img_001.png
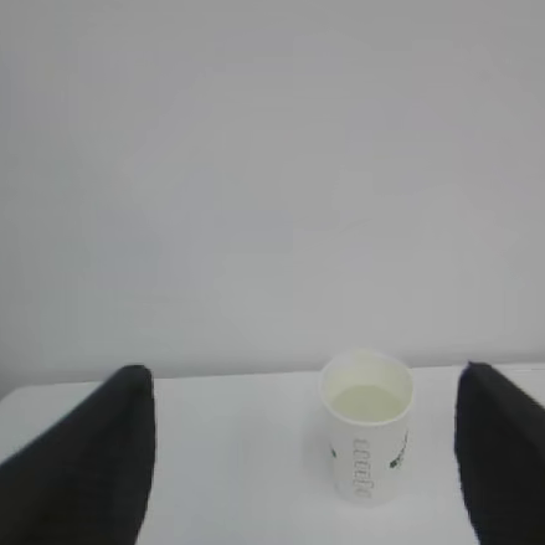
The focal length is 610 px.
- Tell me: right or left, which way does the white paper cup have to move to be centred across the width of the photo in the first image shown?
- Left
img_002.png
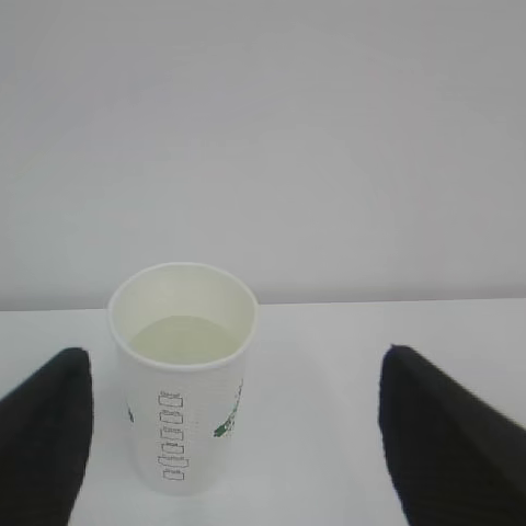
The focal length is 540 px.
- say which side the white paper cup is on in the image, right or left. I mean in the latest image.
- Left
